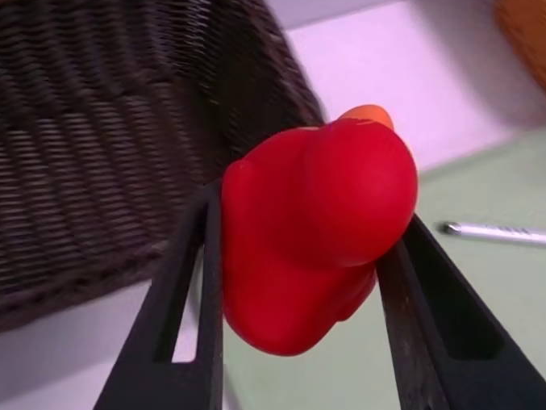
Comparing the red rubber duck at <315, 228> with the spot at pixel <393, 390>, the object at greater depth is the spot at pixel <393, 390>.
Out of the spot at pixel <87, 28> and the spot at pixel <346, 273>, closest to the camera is the spot at pixel <346, 273>.
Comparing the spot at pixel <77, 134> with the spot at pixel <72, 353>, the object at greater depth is the spot at pixel <77, 134>.
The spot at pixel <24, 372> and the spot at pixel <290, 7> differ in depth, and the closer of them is the spot at pixel <24, 372>.
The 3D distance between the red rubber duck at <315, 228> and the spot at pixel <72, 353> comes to 10.7 inches.
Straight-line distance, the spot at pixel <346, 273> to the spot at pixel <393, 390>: 9.7 inches.
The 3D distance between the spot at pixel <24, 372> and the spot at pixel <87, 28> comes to 8.6 inches.
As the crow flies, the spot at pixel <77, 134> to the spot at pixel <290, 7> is 7.8 inches.
